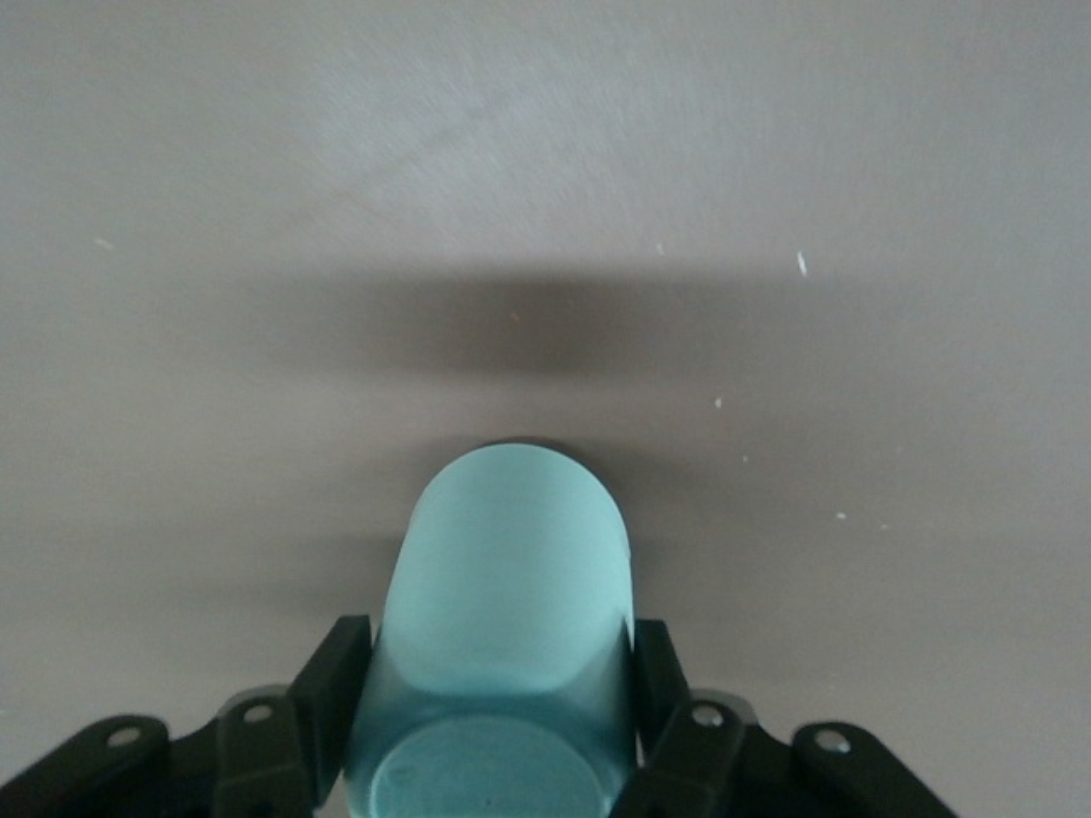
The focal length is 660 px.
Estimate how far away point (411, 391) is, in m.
0.198
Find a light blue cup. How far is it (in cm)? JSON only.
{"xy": [495, 711], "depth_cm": 11.5}
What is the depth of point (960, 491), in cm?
20.6
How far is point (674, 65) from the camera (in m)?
0.172
